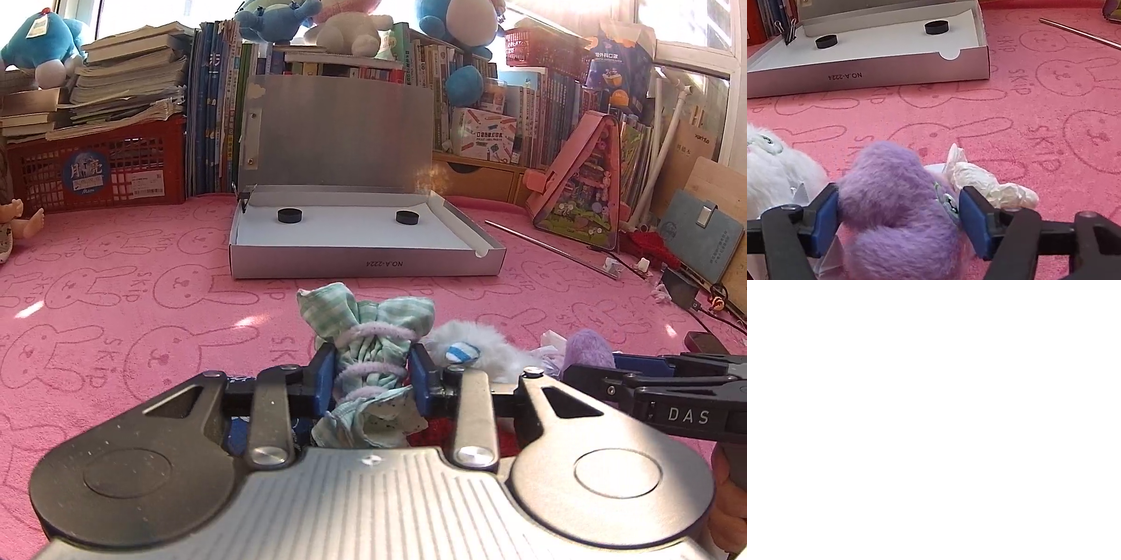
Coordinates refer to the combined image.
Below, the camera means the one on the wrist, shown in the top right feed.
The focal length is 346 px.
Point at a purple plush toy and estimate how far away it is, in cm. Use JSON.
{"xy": [895, 213], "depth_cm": 11.8}
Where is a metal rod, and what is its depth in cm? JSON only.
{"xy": [1114, 45], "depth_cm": 35.1}
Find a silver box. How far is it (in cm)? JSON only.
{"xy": [858, 80], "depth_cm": 35.3}
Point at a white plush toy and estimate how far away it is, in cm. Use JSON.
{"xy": [750, 166], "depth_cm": 16.0}
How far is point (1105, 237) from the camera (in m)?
0.07
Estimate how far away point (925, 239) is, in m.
0.11
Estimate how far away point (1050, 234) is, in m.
0.08
